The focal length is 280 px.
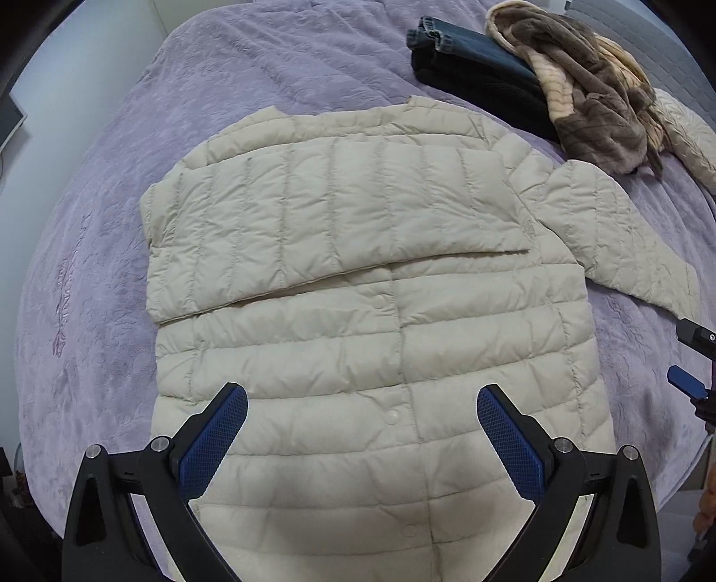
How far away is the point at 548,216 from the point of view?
22.8 cm

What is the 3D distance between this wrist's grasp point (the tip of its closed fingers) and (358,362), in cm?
5.6

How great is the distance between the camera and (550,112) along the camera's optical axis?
26.6cm

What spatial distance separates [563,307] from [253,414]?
264mm

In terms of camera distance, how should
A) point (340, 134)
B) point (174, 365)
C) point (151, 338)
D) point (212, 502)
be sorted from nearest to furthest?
point (212, 502) < point (174, 365) < point (151, 338) < point (340, 134)

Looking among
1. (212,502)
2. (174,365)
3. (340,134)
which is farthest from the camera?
(340,134)

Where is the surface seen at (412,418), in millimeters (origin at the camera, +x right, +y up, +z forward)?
(36, -76, 174)

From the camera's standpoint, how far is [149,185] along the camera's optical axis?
11.15 inches

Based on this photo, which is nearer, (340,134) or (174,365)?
(174,365)

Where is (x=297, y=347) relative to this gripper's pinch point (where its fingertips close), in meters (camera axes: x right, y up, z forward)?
(-0.044, 0.005, 0.062)

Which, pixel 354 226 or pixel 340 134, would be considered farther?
pixel 340 134

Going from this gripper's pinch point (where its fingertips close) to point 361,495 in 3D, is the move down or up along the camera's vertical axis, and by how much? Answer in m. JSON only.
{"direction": "down", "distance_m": 0.094}

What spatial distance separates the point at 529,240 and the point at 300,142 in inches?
9.85

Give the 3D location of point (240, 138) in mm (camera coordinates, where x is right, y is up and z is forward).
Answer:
(-134, 189, 250)

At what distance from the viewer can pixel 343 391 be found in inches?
7.15

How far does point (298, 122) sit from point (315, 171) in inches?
3.93

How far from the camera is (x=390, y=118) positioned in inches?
10.46

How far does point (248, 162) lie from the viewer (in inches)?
9.12

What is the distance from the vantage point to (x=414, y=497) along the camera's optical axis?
15.4 centimetres

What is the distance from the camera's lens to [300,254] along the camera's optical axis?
204 millimetres

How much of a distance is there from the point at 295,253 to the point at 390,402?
0.13 metres

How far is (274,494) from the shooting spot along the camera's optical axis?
0.16 m

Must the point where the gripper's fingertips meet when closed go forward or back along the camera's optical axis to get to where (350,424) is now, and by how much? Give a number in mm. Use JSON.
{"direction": "forward", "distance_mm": 43}

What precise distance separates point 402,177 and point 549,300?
168 mm

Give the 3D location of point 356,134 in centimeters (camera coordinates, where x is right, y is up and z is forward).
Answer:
(-0.4, 18.4, 25.8)

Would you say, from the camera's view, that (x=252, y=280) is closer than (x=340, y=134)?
Yes

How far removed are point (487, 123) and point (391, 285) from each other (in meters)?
0.26
